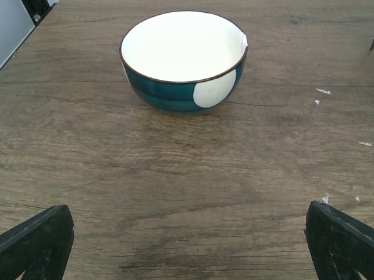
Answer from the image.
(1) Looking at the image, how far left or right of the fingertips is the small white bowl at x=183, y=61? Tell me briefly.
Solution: Close to 0.005 m to the left.
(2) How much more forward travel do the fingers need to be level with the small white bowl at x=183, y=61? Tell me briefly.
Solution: Around 0.206 m to go.
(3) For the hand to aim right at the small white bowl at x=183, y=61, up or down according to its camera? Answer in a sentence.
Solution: Move up in the image.
